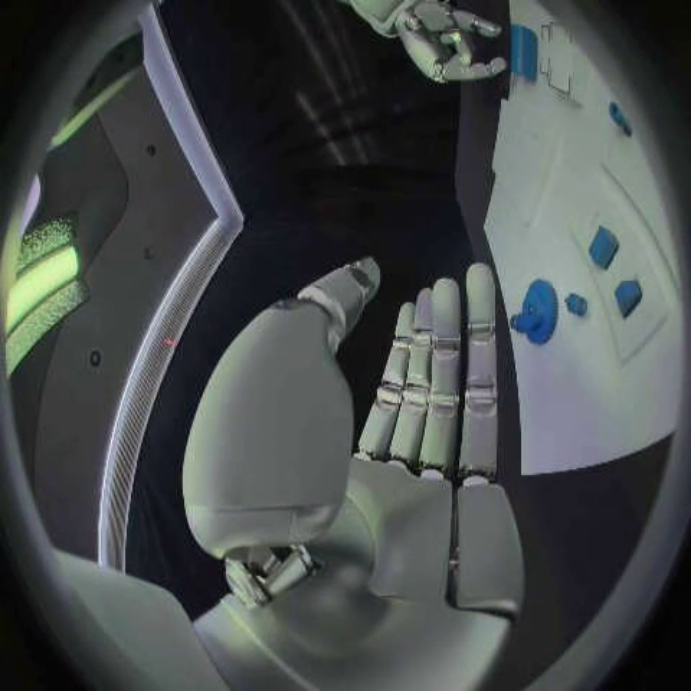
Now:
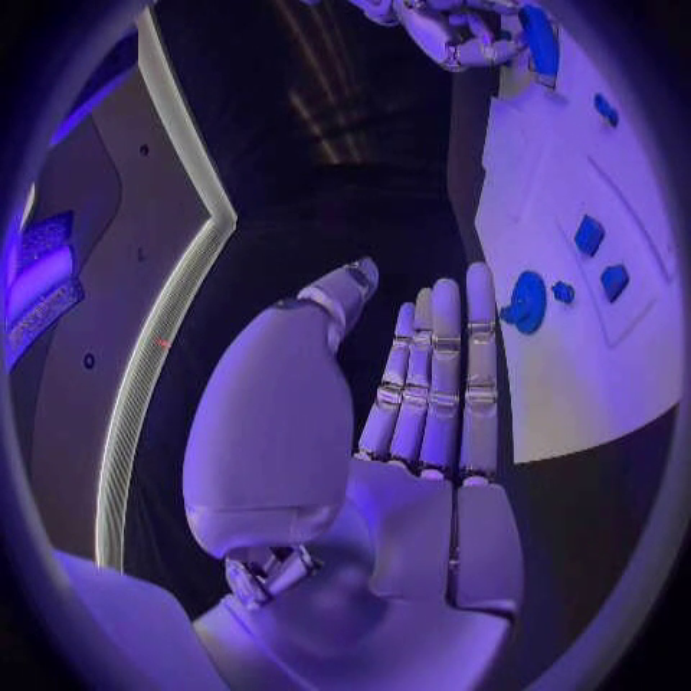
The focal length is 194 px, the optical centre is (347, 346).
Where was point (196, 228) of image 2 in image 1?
[203, 228]
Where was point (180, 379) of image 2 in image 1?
[186, 378]
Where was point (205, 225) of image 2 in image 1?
[212, 225]
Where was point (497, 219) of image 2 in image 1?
[507, 225]
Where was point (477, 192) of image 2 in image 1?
[486, 196]
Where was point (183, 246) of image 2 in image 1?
[190, 246]
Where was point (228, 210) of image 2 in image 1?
[235, 211]
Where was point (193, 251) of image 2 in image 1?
[200, 251]
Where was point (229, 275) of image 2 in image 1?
[236, 276]
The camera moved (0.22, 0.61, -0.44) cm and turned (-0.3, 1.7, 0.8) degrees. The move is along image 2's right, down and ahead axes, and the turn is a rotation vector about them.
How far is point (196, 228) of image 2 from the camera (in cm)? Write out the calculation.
Same point in image 1: (203, 228)
Lens distortion: too large to triangulate
Estimated depth ≈ 115.6 cm
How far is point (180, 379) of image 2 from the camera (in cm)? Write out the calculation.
Same point in image 1: (186, 378)
Lens distortion: too large to triangulate
Estimated depth ≈ 91.0 cm
